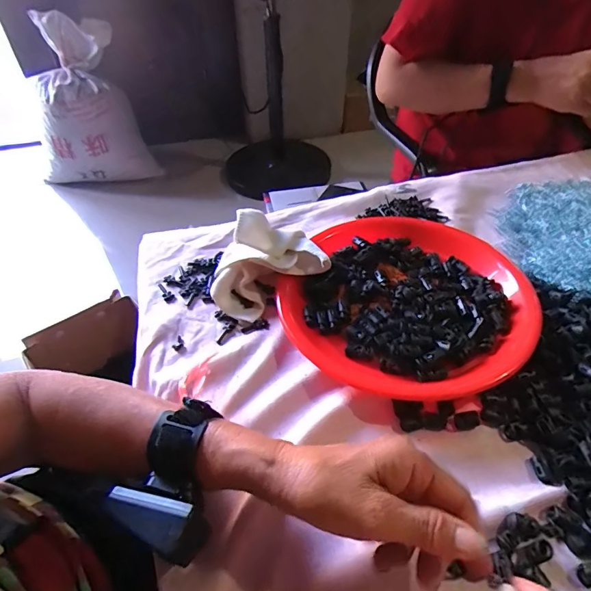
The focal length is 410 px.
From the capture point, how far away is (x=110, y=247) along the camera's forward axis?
1549 millimetres

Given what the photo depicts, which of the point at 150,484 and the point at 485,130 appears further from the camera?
the point at 485,130

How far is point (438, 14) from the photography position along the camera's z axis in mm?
645

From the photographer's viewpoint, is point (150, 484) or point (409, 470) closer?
point (409, 470)

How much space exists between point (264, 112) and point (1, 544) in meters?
1.48

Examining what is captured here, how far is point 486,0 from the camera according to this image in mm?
621

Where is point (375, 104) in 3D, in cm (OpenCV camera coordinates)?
(15.0, -35.9, 77.6)

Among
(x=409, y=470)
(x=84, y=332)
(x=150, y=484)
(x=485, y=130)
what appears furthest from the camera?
(x=84, y=332)

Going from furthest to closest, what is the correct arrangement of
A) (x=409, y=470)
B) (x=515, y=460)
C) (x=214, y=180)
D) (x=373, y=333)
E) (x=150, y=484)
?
(x=214, y=180) > (x=373, y=333) > (x=515, y=460) > (x=150, y=484) > (x=409, y=470)

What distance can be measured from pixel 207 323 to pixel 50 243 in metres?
1.43

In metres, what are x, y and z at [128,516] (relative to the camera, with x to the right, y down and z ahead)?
(-0.111, 0.147, 0.273)

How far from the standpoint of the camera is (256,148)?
1531 mm

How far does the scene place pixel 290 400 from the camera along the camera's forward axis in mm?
376

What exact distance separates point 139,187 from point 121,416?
4.415 feet

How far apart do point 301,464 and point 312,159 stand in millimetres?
1360

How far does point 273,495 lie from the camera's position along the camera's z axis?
249mm

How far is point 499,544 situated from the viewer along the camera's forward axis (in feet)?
0.97

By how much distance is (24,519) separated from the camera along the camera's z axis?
307 mm

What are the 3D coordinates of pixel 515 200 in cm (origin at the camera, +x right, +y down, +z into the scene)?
(30.3, -13.1, 56.7)

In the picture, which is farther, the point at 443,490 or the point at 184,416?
the point at 184,416

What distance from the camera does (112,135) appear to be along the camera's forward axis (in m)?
1.32

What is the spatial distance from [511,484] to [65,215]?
1.64m

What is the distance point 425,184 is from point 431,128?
21.4 centimetres
